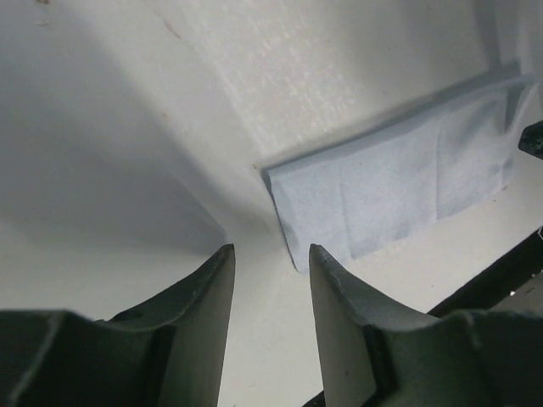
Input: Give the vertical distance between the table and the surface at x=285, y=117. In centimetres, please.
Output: It's 0.0 centimeters up.
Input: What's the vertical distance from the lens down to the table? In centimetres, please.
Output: The camera is at 12.9 centimeters.
